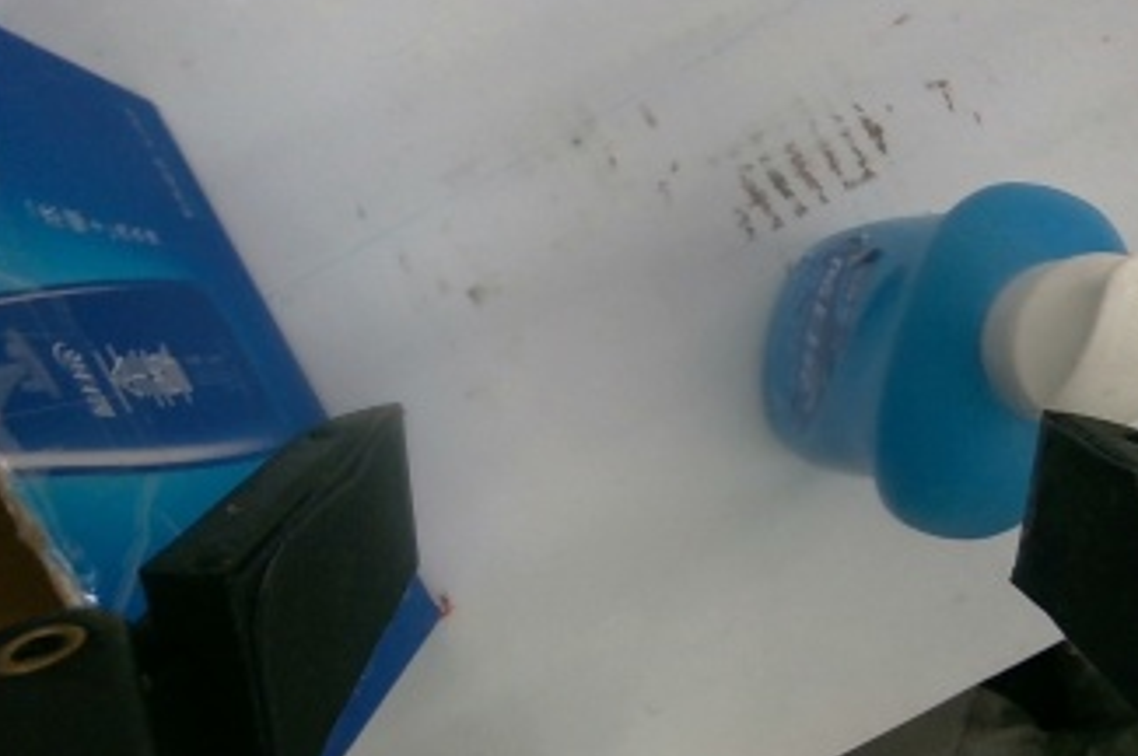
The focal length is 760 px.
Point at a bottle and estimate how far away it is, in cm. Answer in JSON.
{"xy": [968, 316], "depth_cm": 15.6}
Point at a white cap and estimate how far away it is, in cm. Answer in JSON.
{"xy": [1083, 330], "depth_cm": 13.2}
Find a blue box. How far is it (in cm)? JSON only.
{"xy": [99, 351], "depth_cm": 20.2}
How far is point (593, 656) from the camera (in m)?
0.335
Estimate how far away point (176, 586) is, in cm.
6.3
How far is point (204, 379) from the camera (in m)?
0.243
